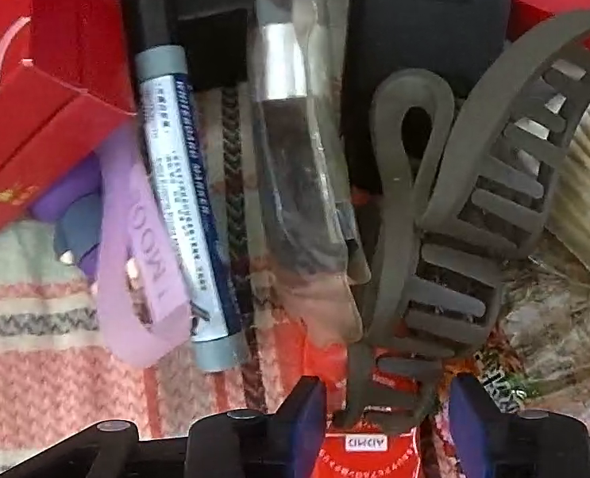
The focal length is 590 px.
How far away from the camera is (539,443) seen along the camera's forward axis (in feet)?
0.280

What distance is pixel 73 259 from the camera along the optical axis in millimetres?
187

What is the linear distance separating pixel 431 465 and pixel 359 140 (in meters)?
0.102

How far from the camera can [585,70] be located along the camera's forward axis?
13.6 centimetres

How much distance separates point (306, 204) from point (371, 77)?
0.045 meters

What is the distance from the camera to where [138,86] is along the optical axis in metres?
0.172

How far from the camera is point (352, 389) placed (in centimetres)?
14.7

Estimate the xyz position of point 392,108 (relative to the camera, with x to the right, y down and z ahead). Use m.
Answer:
(0.026, -0.035, 0.156)

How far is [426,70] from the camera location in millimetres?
171

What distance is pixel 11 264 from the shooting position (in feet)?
0.643

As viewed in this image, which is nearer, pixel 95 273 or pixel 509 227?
pixel 509 227

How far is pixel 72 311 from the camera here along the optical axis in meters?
0.191

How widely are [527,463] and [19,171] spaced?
0.155 m

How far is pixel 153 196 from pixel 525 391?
0.402ft

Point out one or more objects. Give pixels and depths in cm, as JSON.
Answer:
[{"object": "marker", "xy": [175, 154], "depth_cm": 17.0}, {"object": "red carton", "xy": [1, 43], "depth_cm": 14.0}, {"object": "black case", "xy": [423, 27], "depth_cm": 16.5}]

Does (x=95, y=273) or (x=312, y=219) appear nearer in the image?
(x=312, y=219)

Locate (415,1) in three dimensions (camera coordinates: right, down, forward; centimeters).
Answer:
(3.4, -7.0, 16.2)

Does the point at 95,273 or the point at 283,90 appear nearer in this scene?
the point at 283,90
